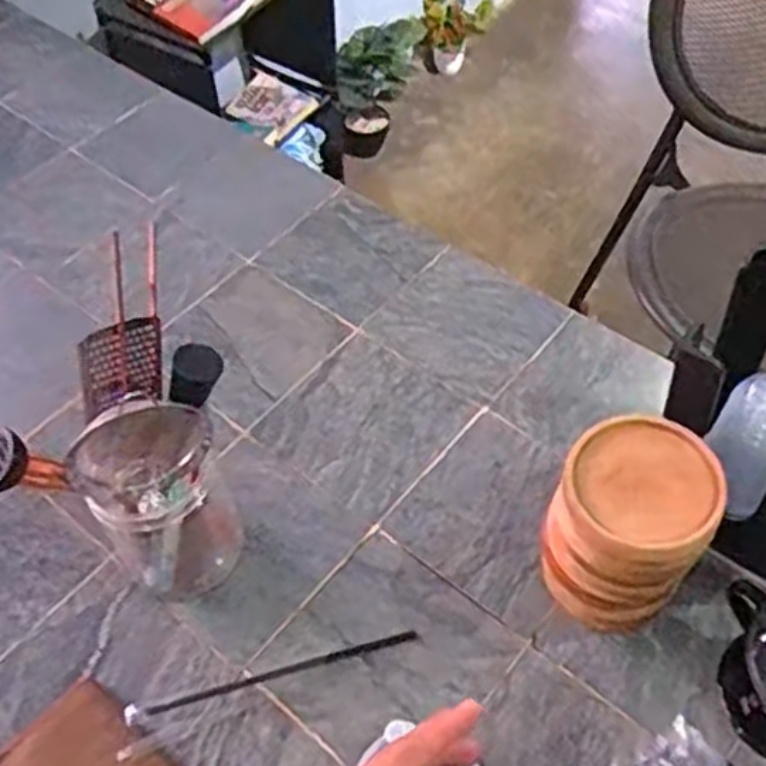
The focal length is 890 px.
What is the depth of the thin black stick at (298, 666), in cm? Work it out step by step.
Edge pixels: (124, 716), (420, 637)
Physical span: about 22.0 cm
Span in pixels = sqrt((420 - 124)^2 + (716 - 637)^2) = 306 px
Depth = focal length * physical span / span in pixels = 890 * 22.0 / 306 = 64.0 cm
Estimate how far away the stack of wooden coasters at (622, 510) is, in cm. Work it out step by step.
Edge pixels: (633, 413), (633, 627)
Physical span: about 14.7 cm
Span in pixels = 627 - 413 = 214 px
Depth = focal length * physical span / span in pixels = 890 * 14.7 / 214 = 61.1 cm
